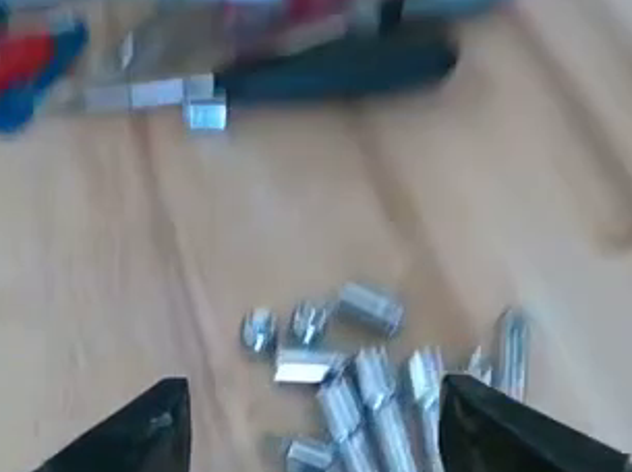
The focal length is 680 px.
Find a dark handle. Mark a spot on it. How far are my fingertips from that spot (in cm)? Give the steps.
Where the fingertips would meet: at (319, 406), depth ≈ 10.9 cm
Dark handle: at (355, 67), depth ≈ 31.4 cm
Forward = object depth - fingertip depth = 31.4 - 10.9 = 20.5 cm
Right of the fingertips ≈ 3.7 cm
Down from the fingertips ≈ -12.3 cm
Straight-line distance = sqrt(forward^2 + right^2 + down^2) = sqrt(20.5^2 + 3.7^2 + (-12.3)^2) = 24.2 cm
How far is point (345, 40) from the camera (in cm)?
31.9
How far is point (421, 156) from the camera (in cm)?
32.0
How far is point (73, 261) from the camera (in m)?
0.290
